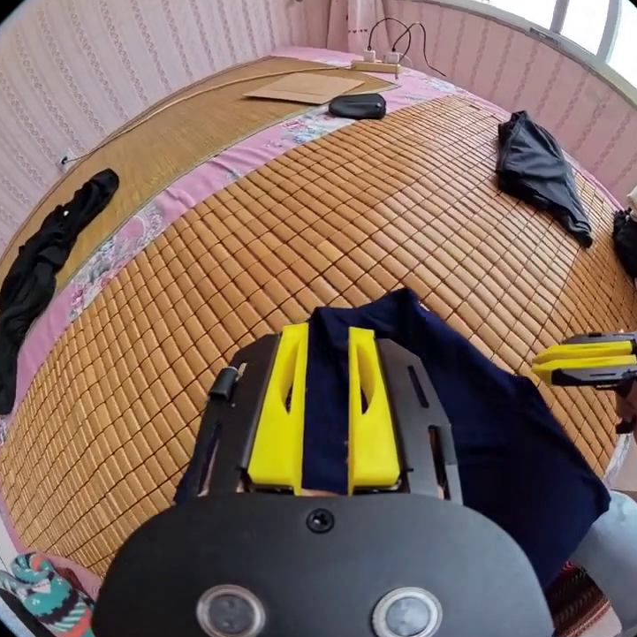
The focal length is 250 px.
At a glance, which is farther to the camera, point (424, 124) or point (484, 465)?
point (424, 124)

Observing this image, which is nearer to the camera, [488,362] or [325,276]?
[488,362]

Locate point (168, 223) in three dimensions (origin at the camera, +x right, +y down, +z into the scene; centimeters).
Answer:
(-33.4, -21.0, 47.5)

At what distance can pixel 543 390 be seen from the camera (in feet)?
0.936

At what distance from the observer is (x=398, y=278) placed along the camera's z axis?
379mm

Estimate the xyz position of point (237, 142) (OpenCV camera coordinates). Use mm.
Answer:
(-228, -485, 571)

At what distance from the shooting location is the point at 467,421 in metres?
0.287

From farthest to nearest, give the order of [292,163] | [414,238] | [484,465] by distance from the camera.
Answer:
[292,163]
[414,238]
[484,465]

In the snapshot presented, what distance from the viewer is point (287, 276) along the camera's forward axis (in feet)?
1.294

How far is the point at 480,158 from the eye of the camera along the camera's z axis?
491 mm

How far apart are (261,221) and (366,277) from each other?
0.754 ft

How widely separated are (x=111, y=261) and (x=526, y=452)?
885 mm

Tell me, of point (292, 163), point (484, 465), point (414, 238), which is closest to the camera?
point (484, 465)

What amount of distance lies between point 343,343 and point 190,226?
39.5cm

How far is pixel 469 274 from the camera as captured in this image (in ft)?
1.230

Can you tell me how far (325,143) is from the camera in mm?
530

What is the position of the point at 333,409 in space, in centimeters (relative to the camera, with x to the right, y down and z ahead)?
(1.9, 12.1, 31.7)

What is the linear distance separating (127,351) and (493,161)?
95.5 cm

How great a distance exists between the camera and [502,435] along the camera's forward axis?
270mm

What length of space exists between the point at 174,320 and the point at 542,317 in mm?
646

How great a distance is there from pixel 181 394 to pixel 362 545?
1.247ft

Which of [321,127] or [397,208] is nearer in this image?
[397,208]

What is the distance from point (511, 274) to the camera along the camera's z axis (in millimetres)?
369
